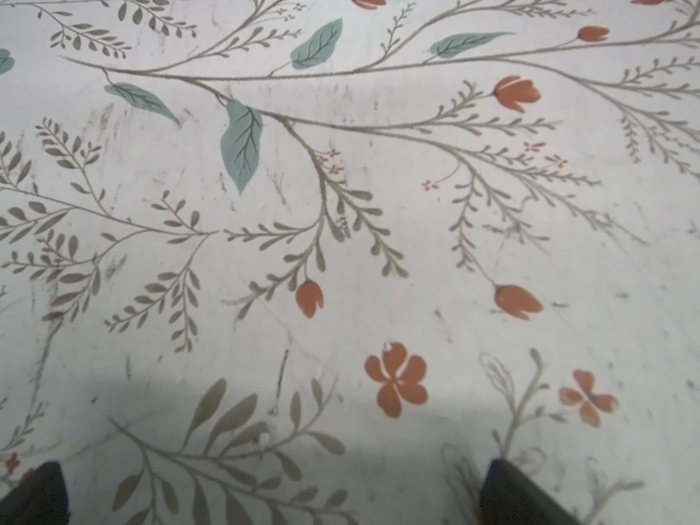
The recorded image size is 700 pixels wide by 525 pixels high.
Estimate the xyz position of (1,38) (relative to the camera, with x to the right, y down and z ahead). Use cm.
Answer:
(-16.2, -9.8, 16.7)

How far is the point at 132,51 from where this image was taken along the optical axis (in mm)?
165

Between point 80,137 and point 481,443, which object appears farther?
point 80,137

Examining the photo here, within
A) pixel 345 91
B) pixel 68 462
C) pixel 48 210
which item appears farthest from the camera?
pixel 345 91

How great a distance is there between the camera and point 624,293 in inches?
5.16

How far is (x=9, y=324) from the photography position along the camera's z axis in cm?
11.5

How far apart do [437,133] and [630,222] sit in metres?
0.060

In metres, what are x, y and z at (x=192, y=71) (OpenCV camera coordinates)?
(-0.064, -0.073, 0.161)

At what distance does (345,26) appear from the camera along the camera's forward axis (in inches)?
6.84

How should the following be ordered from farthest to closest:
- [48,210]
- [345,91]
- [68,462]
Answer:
1. [345,91]
2. [48,210]
3. [68,462]

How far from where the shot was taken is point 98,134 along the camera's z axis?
0.146 m

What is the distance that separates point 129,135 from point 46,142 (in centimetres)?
3.4

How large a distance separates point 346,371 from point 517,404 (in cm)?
4.2

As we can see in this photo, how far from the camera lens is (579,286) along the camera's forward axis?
0.131m

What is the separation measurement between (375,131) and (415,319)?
65 millimetres

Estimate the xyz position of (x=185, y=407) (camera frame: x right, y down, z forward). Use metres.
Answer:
(-0.045, 0.037, 0.110)

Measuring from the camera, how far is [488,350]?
4.80 inches

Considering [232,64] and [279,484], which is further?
[232,64]

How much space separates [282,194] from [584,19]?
134 mm

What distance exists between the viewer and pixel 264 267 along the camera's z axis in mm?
128

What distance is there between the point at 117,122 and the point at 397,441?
142 mm

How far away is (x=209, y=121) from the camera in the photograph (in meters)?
0.151
